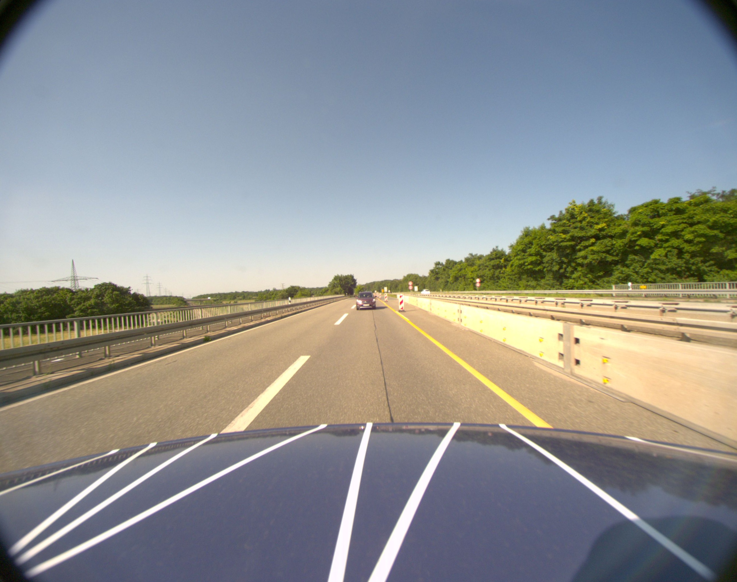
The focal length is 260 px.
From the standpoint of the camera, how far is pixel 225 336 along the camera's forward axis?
10077mm

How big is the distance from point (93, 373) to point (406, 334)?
8346 mm

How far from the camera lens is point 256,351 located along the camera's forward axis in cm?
762

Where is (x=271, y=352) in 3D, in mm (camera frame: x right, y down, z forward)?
(-2844, 1689, 7446)

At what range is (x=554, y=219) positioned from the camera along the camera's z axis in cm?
3034

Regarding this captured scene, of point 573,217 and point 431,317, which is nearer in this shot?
point 431,317

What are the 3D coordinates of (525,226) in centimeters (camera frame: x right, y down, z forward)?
(2142, -925, 3575)

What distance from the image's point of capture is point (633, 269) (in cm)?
2398

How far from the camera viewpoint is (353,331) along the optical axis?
35.2 ft

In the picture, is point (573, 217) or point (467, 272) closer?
point (573, 217)

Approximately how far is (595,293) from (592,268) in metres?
5.26

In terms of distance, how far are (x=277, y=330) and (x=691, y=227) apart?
3490cm

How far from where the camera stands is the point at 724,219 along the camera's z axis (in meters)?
18.4

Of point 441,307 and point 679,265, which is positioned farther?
point 679,265

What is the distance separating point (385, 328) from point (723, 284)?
72.4 feet

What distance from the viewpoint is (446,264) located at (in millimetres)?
77493

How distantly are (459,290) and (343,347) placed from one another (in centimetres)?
5574

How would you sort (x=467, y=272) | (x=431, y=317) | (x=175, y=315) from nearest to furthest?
(x=175, y=315), (x=431, y=317), (x=467, y=272)

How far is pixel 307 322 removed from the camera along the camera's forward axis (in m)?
14.8

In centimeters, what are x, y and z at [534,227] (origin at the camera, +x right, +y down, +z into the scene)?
(2318, -936, 3653)

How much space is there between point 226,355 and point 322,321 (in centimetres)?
795

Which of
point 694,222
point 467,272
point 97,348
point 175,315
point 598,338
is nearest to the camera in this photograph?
point 97,348

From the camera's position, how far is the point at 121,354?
7430 millimetres
